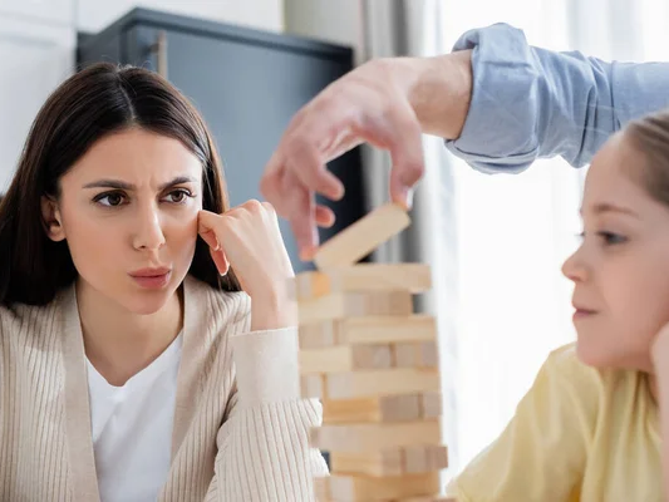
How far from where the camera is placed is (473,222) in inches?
110

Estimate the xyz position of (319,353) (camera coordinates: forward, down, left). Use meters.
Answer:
(0.71, 0.08, 0.01)

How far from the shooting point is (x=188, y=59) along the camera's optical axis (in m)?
2.89

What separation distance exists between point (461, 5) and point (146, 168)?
169cm

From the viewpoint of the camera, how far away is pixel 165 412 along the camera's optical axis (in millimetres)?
1529

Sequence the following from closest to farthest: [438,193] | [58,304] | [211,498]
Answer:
[211,498]
[58,304]
[438,193]

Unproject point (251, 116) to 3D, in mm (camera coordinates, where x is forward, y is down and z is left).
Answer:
(3032, -457, 281)

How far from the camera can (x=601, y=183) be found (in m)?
0.85

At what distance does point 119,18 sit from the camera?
2.81 metres

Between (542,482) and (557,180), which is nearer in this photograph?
(542,482)

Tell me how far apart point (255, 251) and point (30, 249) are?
15.7 inches

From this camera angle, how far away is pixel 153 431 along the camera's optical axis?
4.97 ft

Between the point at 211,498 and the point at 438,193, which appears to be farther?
the point at 438,193

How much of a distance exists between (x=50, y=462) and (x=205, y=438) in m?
0.24

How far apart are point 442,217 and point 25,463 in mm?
1743

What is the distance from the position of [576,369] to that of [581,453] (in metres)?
0.09

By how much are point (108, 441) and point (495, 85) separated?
0.88m

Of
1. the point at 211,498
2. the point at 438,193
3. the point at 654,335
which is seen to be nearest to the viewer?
the point at 654,335

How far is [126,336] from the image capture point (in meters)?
1.57

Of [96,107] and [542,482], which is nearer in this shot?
[542,482]

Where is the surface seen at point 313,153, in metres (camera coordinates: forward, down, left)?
(0.74, -0.08, 0.02)

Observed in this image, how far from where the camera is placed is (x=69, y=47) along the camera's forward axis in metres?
2.93

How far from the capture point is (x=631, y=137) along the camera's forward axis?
2.85 ft
